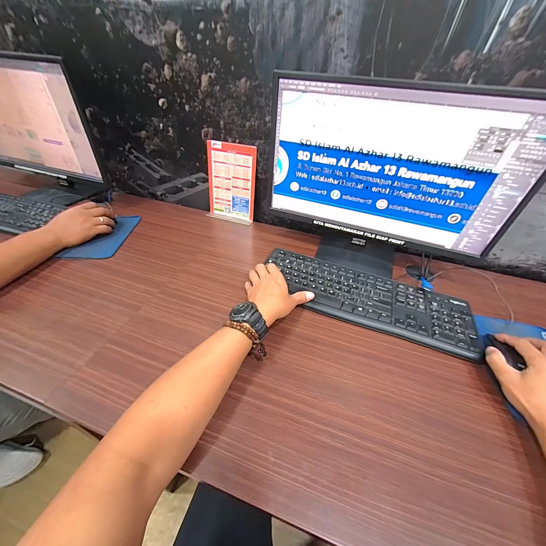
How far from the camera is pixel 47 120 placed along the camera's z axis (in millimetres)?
625

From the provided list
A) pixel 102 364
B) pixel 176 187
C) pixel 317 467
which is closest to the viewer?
pixel 317 467

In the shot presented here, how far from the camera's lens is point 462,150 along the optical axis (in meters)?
0.409

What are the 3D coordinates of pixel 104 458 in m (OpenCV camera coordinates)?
(-0.158, 0.175, 0.220)

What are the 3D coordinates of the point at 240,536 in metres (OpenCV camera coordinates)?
(-0.057, 0.465, 0.411)

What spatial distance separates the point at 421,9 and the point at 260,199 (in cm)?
49.3

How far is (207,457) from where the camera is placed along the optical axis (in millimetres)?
284

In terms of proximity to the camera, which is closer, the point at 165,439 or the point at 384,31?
the point at 165,439

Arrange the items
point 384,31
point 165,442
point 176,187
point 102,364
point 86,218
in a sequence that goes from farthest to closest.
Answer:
point 176,187, point 86,218, point 384,31, point 102,364, point 165,442

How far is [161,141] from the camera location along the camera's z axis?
0.712 meters

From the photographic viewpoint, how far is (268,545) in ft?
1.488

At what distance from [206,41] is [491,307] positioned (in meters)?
0.871

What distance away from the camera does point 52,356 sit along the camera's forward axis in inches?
14.50

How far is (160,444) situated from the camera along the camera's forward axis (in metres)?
0.240

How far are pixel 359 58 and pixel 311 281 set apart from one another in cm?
45.8

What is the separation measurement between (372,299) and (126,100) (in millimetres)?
852

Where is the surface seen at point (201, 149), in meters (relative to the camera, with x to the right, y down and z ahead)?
(-0.210, -0.364, 0.687)

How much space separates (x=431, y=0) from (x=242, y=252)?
58.7 cm

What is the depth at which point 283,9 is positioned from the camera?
1.505 feet

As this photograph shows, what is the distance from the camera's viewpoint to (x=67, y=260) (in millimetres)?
541

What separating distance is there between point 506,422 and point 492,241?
12.79 inches

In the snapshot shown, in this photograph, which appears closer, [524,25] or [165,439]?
[165,439]

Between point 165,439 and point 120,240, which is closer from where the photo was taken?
point 165,439
